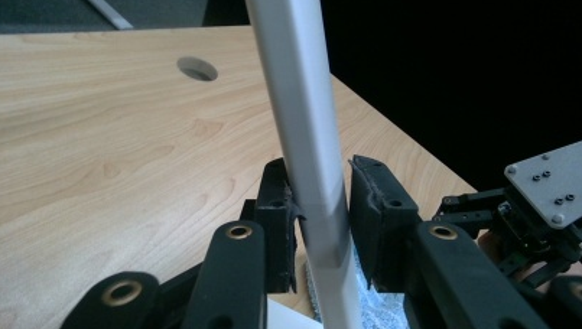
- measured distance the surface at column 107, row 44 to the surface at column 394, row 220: 380 millimeters.
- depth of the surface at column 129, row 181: 241 millimeters.
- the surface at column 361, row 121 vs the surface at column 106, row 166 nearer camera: The surface at column 106, row 166.
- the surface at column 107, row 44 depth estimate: 343 millimeters.
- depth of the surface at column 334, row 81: 547 millimeters.
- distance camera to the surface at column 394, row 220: 74 millimeters.
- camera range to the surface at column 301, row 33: 69 millimeters.
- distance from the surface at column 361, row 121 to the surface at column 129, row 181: 348 millimeters.
